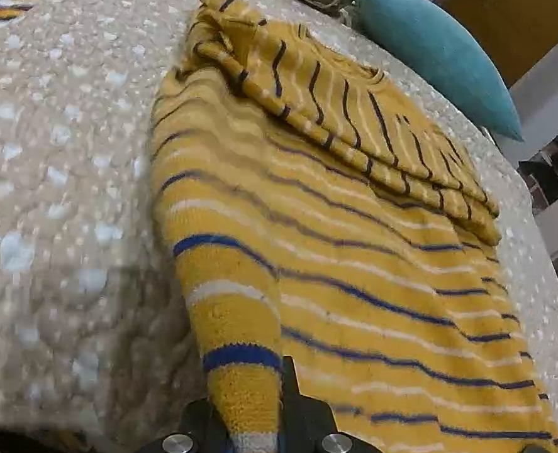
Depth estimate for the point at [394, 330], please. Answer in a sentence. -> Relative to the camera, the point at [394, 330] sits at a depth of 21.8 centimeters.
Looking at this photo, what's the depth of the yellow knitted sweater at [355, 274]? Answer in a sentence. -> The yellow knitted sweater at [355, 274] sits 23.0 centimeters from the camera.
Determine the distance from the teal cushion at [444, 48] to the beige spotted quilt at [9, 174]. Answer in a sentence. -> A string stretched from the teal cushion at [444, 48] to the beige spotted quilt at [9, 174] would measure 70.7 centimeters.
The teal cushion at [444, 48] or the beige spotted quilt at [9, 174]: which one is farther away from the camera? Answer in a sentence. -> In this photo, of the teal cushion at [444, 48] and the beige spotted quilt at [9, 174], the more distant one is the teal cushion.
Estimate, in the real 3D scene, the distance from the yellow knitted sweater at [355, 274] to the point at [369, 190]. Answer in a sentence. -> The actual distance between the yellow knitted sweater at [355, 274] and the point at [369, 190] is close to 10.1 centimeters.
depth from camera for the point at [468, 98]
Answer in a sentence. -> The distance between the lens and the point at [468, 98] is 65.7 centimeters.
How far from the point at [392, 19] is the point at [44, 283]? Answer in a sentence. -> The point at [44, 283] and the point at [392, 19] sit about 66.6 centimeters from each other.
